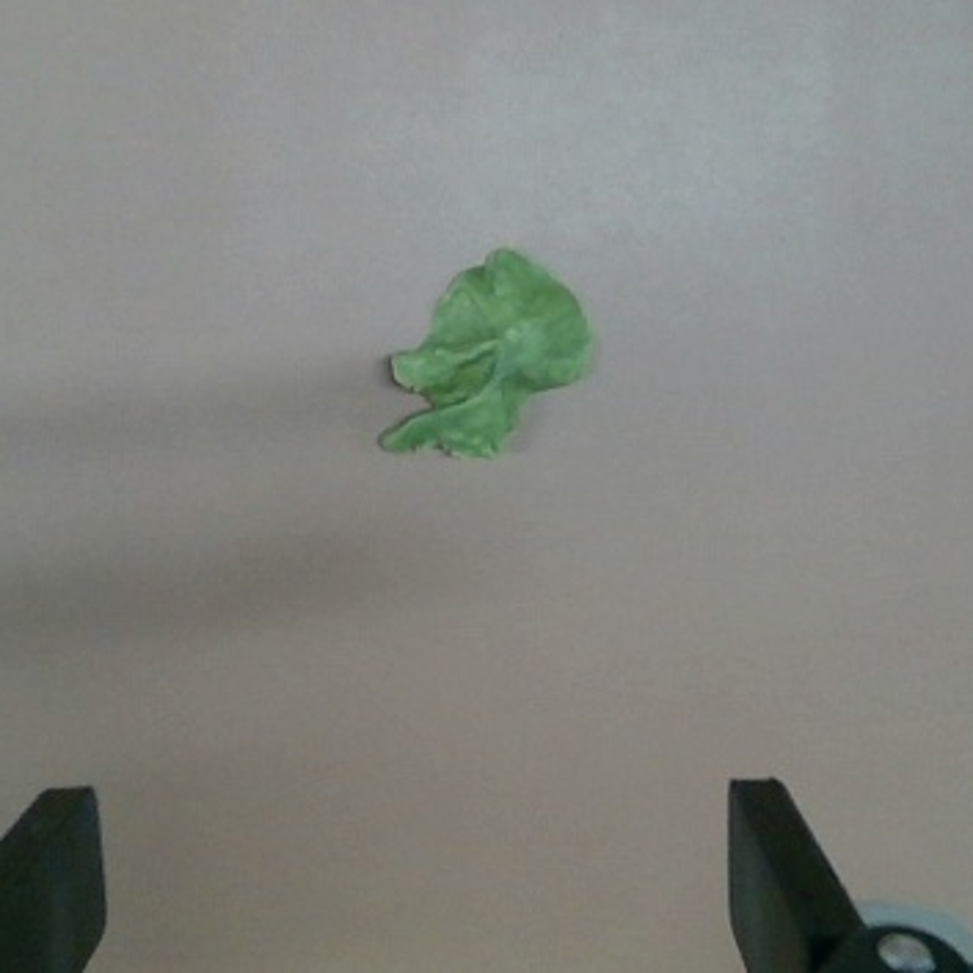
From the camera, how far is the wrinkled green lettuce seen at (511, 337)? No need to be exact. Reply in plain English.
It's 59 cm away.

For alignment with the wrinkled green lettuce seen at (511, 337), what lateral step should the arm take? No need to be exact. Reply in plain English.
Approximately 3 cm to the right.

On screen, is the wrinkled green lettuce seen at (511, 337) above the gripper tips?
Yes.

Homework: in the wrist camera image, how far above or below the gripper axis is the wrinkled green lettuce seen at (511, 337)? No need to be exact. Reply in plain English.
Roughly 5 cm up.

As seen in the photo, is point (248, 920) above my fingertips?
No.

